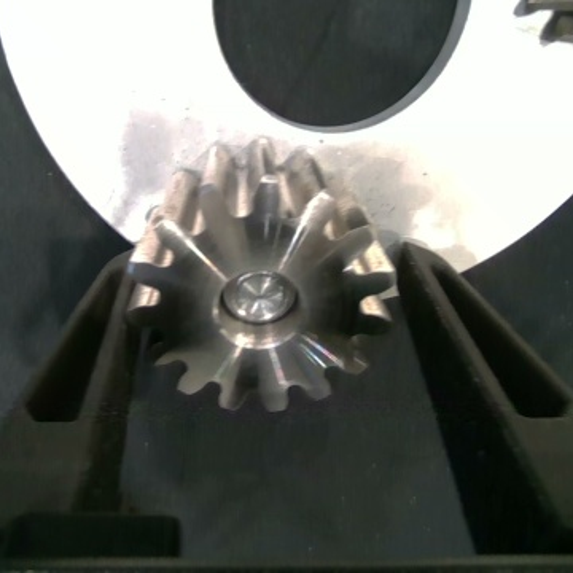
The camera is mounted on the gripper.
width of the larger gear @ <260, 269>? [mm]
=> About 47 mm
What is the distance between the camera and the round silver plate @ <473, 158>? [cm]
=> About 11.0 cm
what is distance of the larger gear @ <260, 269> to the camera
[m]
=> About 0.095 m
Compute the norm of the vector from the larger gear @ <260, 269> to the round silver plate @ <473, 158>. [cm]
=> About 5.4 cm
